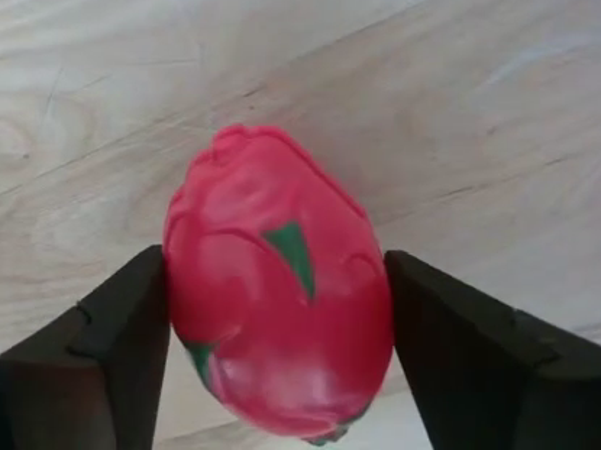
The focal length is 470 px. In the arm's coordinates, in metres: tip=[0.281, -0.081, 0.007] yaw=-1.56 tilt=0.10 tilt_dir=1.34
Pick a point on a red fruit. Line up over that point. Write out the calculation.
Red fruit: pixel (280, 297)
Spot straight below the gripper: (290, 276)
Offset right in the image ≈ -0.002 m
Offset up in the image ≈ 0.009 m (measured parallel to the ground, though from here the point appears below the landing spot)
Image right, in the arm's axes = (cos(yaw), sin(yaw)) = (cos(-1.56), sin(-1.56)) = (0.011, -1.000)
Image up, in the arm's axes = (-sin(yaw), cos(yaw)) = (1.000, 0.011)
Move = offset right × image right + offset up × image up = -0.002 × (0.011, -1.000) + 0.009 × (1.000, 0.011) = (0.009, 0.002) m
New position = tip + move = (0.281, -0.081) + (0.009, 0.002) = (0.290, -0.079) m
Distance to move = √(0.009² + 0.002²) = 0.009 m
Lined up before the move (within 0.02 m)? 0.009 < 0.02, so yes
